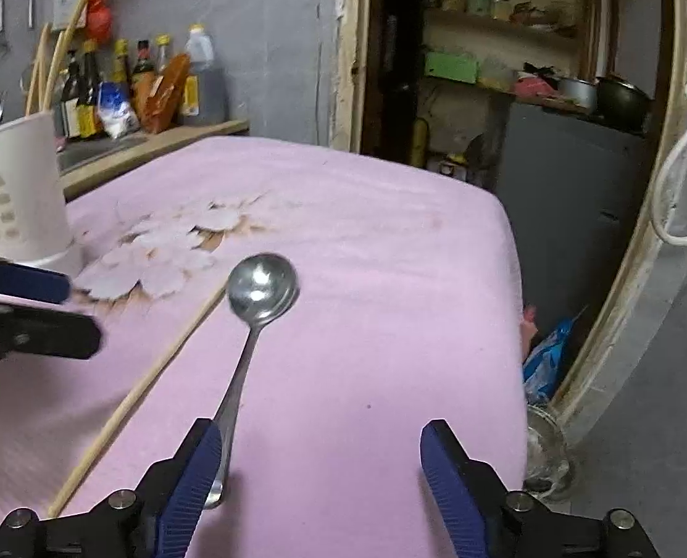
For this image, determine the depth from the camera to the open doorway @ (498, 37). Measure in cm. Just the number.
155.9
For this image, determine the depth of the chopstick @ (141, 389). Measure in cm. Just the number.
15.7
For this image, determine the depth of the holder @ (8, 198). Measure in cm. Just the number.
18.9
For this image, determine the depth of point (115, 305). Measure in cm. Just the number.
21.4
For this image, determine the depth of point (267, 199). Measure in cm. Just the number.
36.9
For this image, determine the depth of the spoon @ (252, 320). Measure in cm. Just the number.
21.0
